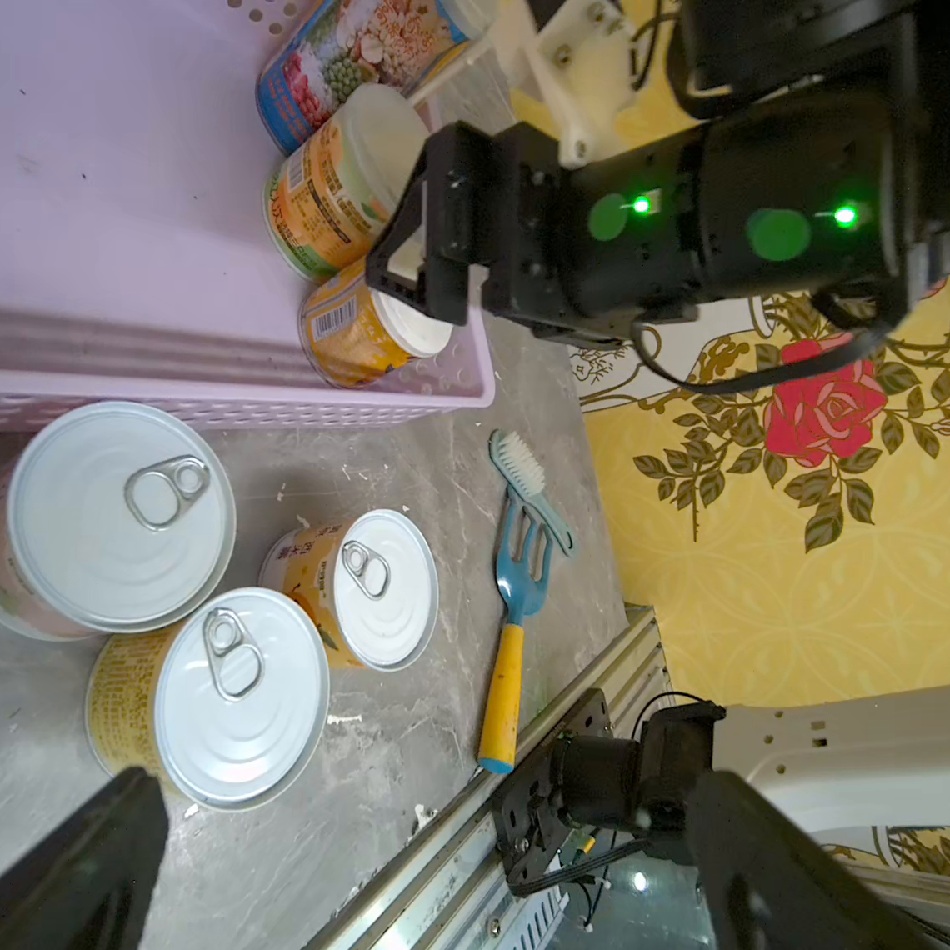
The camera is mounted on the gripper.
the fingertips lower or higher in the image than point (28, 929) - Higher
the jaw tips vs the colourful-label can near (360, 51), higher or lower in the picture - Lower
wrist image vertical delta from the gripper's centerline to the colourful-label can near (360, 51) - Up 15cm
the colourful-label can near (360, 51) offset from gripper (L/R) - Left 3cm
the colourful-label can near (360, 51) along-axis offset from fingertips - 32cm
